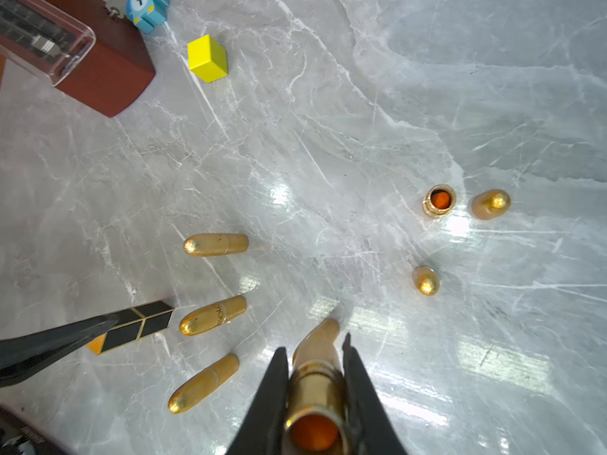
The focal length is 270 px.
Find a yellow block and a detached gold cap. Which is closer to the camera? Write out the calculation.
Yellow block: at (207, 54), depth ≈ 28.7 cm
Detached gold cap: at (220, 312), depth ≈ 24.0 cm
Depths: 24.0 < 28.7
Closer to the camera: detached gold cap
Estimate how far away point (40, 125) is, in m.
0.424
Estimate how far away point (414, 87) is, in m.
0.242
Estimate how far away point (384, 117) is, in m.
0.248
